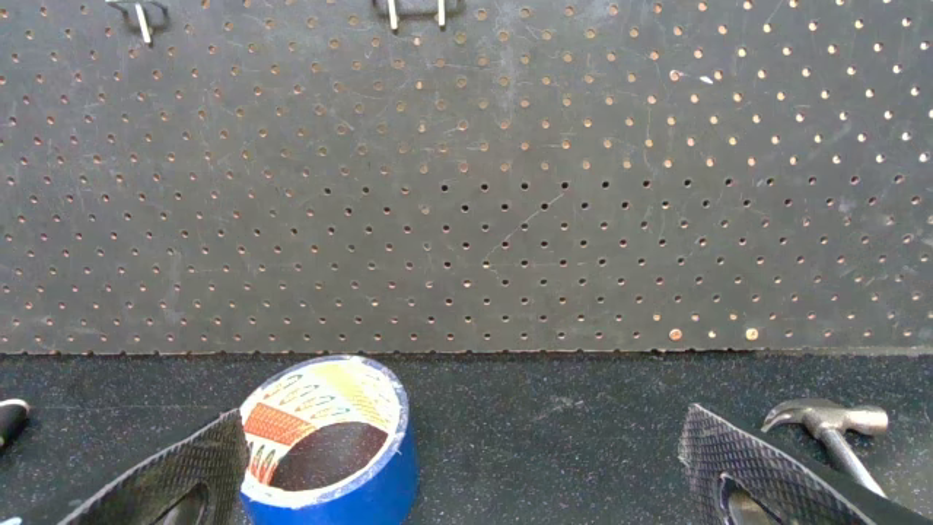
Question: Two claims: the tape roll near 325,444 is to the left of the hammer near 821,414, or the tape roll near 325,444 is to the right of the hammer near 821,414, from the camera's view. Which direction appears in the false claim: left or right?
Options: left | right
Answer: right

Question: From the camera's view, a person staring at the tape roll near 325,444 hears 'look at the hammer near 821,414'. Which way do they turn, right or left?
Options: left | right
Answer: right

